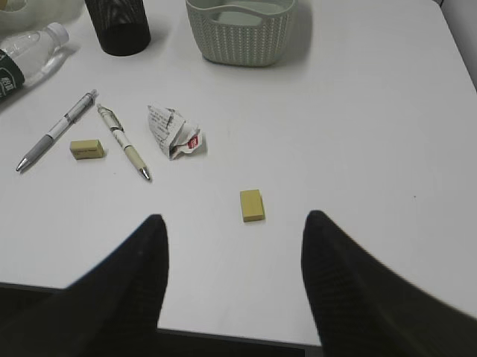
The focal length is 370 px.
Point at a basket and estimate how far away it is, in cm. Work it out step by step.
Location: (238, 30)
Opposite edges: (193, 33), (291, 33)
Size in pixels = 291 − 193 = 98 px
Actual size ≈ 13.4 cm
Depth = focal length × actual size / size in pixels = 370 × 13.4 / 98 = 50.6 cm
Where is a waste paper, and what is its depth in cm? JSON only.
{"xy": [174, 132], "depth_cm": 42.0}
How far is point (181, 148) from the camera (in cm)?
43.3
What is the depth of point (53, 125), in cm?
46.6
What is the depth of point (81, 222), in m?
0.380
